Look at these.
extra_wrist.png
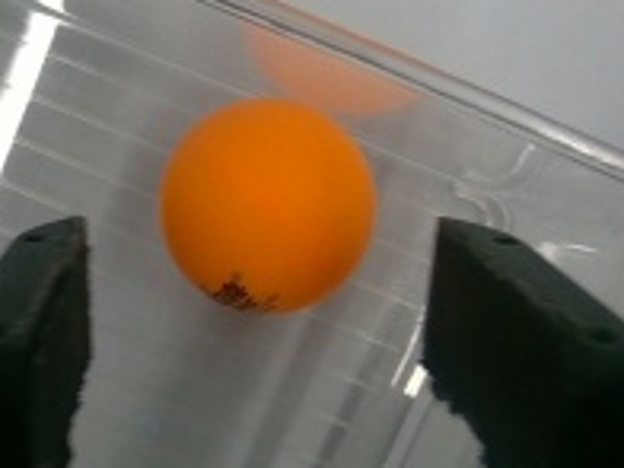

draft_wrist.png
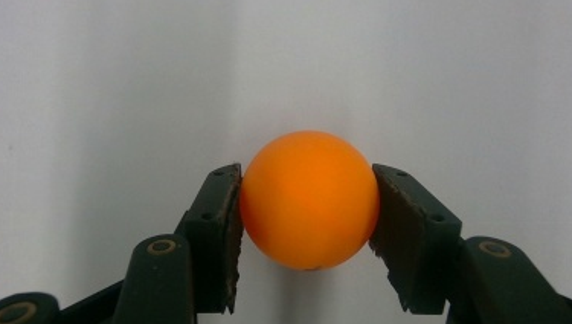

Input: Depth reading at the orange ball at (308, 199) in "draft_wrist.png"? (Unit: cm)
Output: 7.5
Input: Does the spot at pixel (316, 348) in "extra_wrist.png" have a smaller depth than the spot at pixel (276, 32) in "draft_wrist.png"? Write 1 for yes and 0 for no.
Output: 0
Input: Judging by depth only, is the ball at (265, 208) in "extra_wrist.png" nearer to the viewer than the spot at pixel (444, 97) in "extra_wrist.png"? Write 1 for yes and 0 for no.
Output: 1
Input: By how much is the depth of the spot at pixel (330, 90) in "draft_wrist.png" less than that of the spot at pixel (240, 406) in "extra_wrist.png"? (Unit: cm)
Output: 2.4
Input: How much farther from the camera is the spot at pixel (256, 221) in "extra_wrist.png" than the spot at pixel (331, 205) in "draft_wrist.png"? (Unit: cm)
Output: 4.3
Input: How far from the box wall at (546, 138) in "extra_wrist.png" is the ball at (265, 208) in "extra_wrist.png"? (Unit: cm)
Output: 7.8
